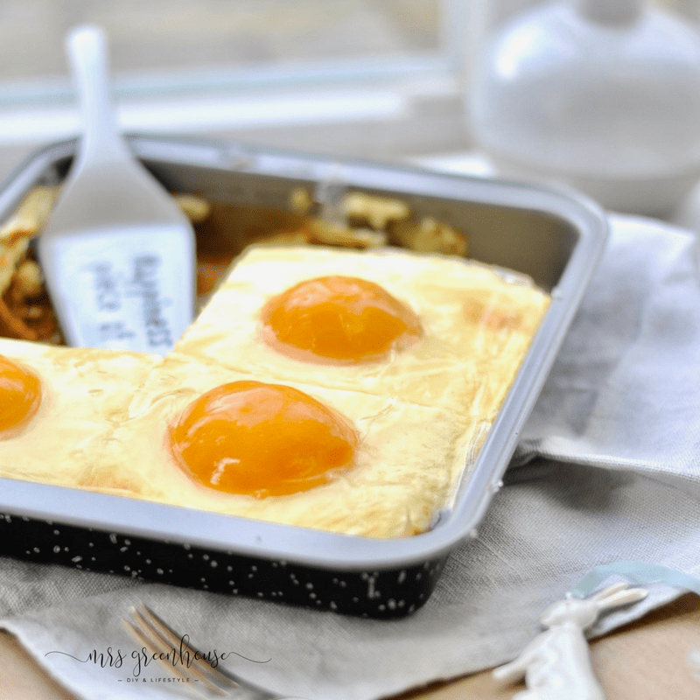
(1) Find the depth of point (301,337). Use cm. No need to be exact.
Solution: roughly 61 cm
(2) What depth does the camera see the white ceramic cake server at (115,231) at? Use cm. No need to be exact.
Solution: roughly 74 cm
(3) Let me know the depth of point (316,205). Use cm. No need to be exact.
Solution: roughly 74 cm
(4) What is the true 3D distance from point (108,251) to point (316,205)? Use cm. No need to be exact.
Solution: roughly 10 cm
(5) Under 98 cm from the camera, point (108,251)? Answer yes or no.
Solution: yes
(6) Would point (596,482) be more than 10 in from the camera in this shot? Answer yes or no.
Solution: yes
